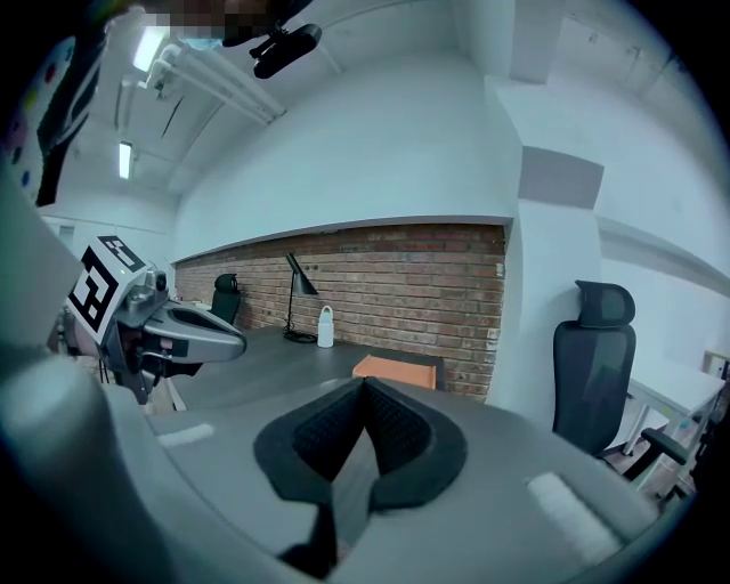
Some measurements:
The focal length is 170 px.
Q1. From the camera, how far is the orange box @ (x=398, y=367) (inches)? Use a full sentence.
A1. The orange box @ (x=398, y=367) appears at a camera distance of 22.0 inches.

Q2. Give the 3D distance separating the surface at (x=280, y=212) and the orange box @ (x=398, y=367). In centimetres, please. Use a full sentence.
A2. The surface at (x=280, y=212) and the orange box @ (x=398, y=367) are 122.3 centimetres apart.

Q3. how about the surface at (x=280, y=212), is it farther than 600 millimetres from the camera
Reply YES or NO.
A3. YES.

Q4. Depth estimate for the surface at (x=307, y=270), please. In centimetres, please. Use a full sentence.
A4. The range from the camera to the surface at (x=307, y=270) is 116.9 centimetres.

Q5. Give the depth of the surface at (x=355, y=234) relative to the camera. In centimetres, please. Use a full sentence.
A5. Looking through the camera, the surface at (x=355, y=234) is about 102.4 centimetres away.

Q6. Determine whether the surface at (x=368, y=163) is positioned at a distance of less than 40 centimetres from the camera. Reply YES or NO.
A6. NO.

